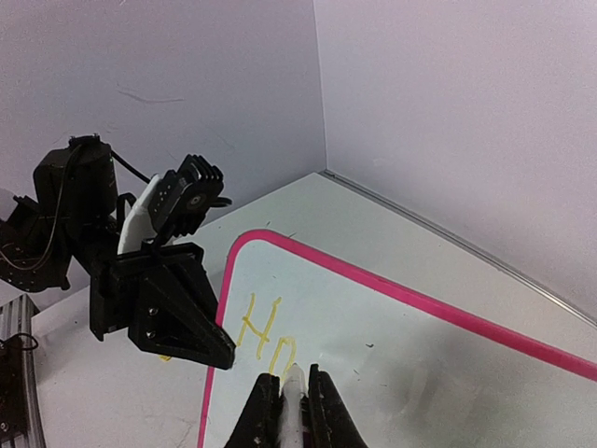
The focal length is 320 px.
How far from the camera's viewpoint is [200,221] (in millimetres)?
213

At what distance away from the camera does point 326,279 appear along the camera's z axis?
0.489 feet

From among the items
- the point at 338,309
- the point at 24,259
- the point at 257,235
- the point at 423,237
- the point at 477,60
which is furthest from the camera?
the point at 423,237

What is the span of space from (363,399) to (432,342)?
1.84 inches

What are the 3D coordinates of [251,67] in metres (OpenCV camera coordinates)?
(-0.078, -0.304, 0.571)

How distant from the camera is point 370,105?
1.965ft

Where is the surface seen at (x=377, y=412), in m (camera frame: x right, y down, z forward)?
(0.041, 0.090, 0.134)

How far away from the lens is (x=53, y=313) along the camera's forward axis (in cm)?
46.7

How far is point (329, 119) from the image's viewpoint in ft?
2.35

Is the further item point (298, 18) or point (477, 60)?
point (298, 18)

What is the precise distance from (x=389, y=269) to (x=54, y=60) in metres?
0.63

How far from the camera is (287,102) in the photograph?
0.66 meters

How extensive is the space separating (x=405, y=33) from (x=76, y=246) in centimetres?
55.2

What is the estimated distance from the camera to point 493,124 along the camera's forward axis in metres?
0.40

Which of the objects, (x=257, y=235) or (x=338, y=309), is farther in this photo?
(x=257, y=235)

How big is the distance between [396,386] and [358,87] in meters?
0.59

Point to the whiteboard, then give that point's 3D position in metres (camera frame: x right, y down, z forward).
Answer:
[420,355], at (0.055, 0.056, 0.123)

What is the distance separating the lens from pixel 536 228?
1.323 feet
